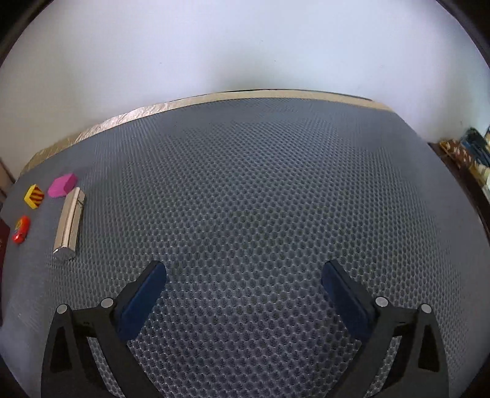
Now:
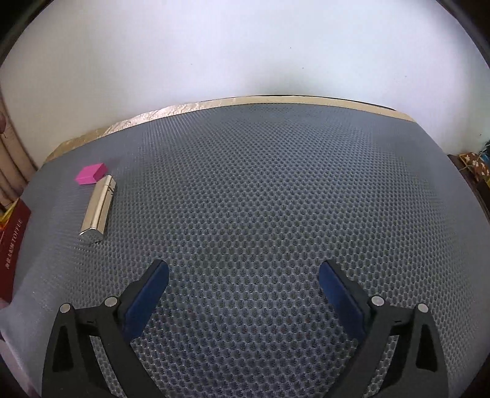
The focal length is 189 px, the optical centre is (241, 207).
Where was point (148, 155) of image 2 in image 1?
[118, 162]
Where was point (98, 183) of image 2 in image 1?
[68, 196]
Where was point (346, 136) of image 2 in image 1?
[323, 129]
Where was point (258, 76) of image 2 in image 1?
[229, 72]
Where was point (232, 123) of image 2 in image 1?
[204, 122]
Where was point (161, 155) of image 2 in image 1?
[131, 161]
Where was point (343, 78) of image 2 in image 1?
[317, 71]
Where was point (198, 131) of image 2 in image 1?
[169, 132]
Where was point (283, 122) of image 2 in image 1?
[257, 118]
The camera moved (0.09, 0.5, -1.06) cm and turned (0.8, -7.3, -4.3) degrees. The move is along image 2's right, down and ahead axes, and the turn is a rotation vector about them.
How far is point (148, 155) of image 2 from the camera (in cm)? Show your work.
In image 1: (118, 162)
Lens distortion: too large to triangulate
Estimated depth ≈ 22.5 cm
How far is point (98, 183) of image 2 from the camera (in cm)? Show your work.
In image 1: (68, 196)
Lens distortion: too large to triangulate
Estimated depth ≈ 17.7 cm
